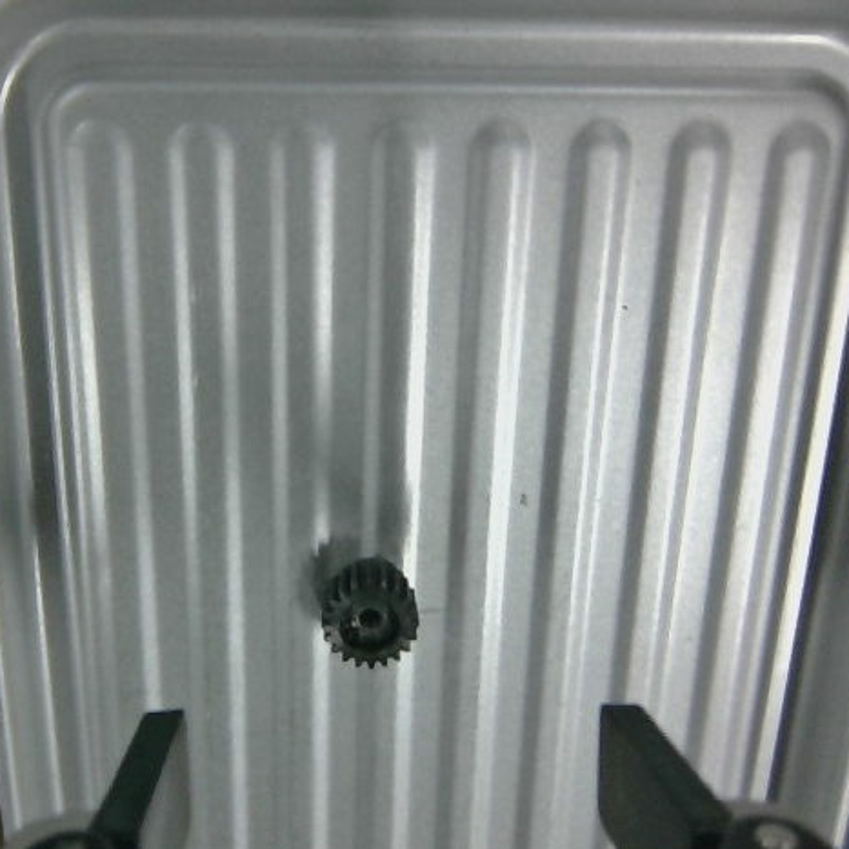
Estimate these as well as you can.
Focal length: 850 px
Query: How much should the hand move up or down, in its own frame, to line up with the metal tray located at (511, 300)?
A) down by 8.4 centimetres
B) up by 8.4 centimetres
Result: B
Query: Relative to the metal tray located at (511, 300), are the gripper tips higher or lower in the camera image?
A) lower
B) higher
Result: A
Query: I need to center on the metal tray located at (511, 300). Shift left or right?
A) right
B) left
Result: A
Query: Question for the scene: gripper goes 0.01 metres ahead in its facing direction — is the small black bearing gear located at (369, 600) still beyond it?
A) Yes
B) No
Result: A
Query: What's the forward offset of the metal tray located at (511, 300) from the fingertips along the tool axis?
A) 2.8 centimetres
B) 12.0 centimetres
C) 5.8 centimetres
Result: A
